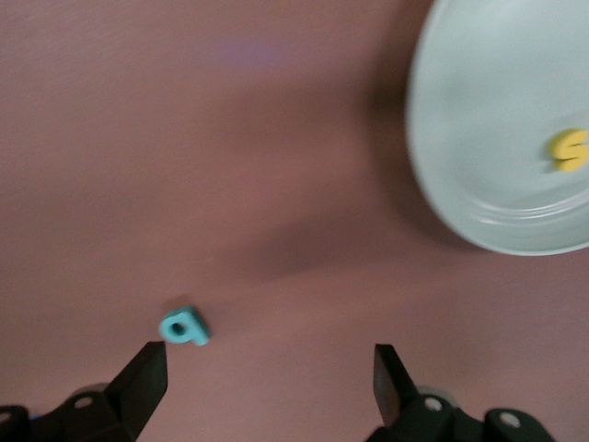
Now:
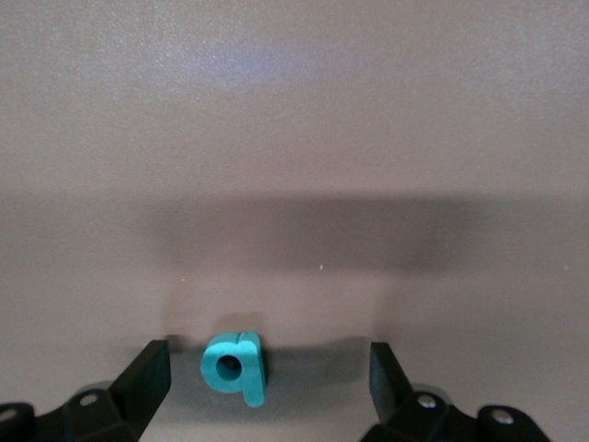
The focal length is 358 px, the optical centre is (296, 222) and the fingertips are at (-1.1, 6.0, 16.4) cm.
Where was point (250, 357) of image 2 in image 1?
[189, 321]
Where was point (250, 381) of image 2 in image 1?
[194, 333]
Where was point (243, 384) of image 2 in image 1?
[190, 336]
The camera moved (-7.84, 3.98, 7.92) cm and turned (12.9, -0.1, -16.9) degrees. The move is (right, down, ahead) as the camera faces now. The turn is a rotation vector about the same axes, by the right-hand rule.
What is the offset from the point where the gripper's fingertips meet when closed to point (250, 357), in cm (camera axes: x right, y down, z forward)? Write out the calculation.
Same point in image 1: (189, 321)
Lens distortion: small
With the camera's turn undone = (189, 321) rotated by (-12.9, 0.1, 16.9) degrees = (142, 374)
Disparity in x = 142 - 250 = -108 px
Pixels from centre = 142 - 296 = -154 px
Depth = (focal length * move right - pixels from centre * move ahead) / disparity = (358 * (-7.84) - (-154) * 7.92) / (-108) = (-2806.72 - (-1219.68)) / (-108) = -1587.04 / (-108) = 14.7 cm
Right of the camera = (x - centre x) * depth / focal length = (250 - 296) * 14.7 / 358 = -1.9 cm
Down from the camera = (y - centre y) * depth / focal length = (357 - 222) * 14.7 / 358 = 5.5 cm
Offset = (right, down, depth) - fingertips = (-1.9, 5.5, 14.7) - (-1.1, 6.0, 16.4) = (-0.8, -0.5, -1.7) cm
Would the fingertips close on that exact spot? yes
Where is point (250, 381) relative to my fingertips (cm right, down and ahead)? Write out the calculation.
Same point in image 1: (194, 333)
Lens distortion: small
With the camera's turn undone = (194, 333) rotated by (-12.9, 0.1, 16.9) degrees = (142, 389)
Disparity in x = 142 - 250 = -108 px
Pixels from centre = 142 - 296 = -154 px
Depth = (focal length * move right - pixels from centre * move ahead) / disparity = (358 * (-7.84) - (-154) * 7.92) / (-108) = (-2806.72 - (-1219.68)) / (-108) = -1587.04 / (-108) = 14.7 cm
Right of the camera = (x - centre x) * depth / focal length = (250 - 296) * 14.7 / 358 = -1.9 cm
Down from the camera = (y - centre y) * depth / focal length = (381 - 222) * 14.7 / 358 = 6.5 cm
Offset = (right, down, depth) - fingertips = (-1.9, 6.5, 14.7) - (-1.1, 6.0, 16.4) = (-0.8, 0.5, -1.7) cm
Would the fingertips close on that exact spot? yes
